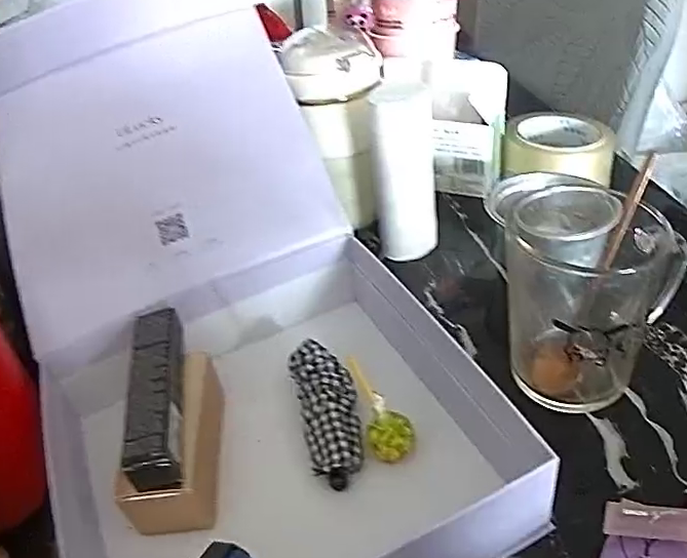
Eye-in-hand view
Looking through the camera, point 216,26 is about 0.472 metres away.
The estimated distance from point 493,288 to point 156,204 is 0.244 metres.
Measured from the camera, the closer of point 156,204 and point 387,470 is point 387,470.
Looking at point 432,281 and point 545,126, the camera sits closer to point 432,281.
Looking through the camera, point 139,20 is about 0.448 metres away.
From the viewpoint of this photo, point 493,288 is 0.445 metres away.
